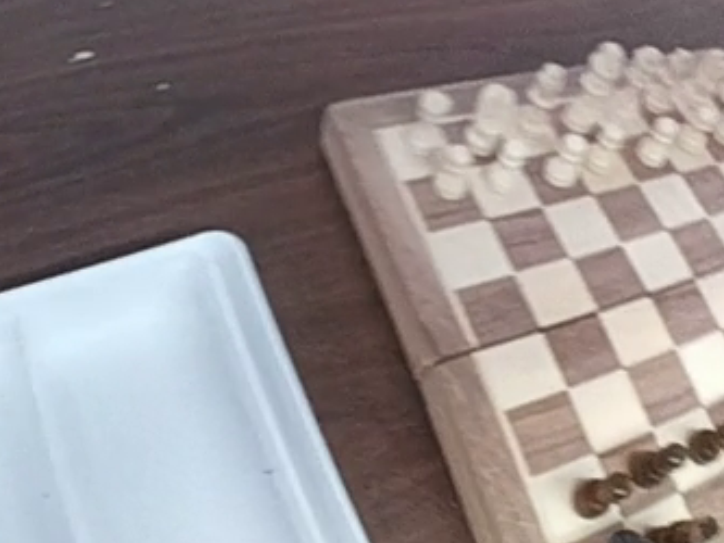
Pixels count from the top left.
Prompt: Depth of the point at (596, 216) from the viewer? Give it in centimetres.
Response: 34.5 centimetres

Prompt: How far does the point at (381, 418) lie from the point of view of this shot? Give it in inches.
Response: 12.1 inches

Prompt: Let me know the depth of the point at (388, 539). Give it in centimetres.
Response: 28.1 centimetres

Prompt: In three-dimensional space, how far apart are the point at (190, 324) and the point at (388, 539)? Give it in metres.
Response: 0.124 metres

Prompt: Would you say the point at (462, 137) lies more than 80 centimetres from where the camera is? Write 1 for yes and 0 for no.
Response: 0

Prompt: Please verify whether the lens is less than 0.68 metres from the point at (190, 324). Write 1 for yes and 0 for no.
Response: 1

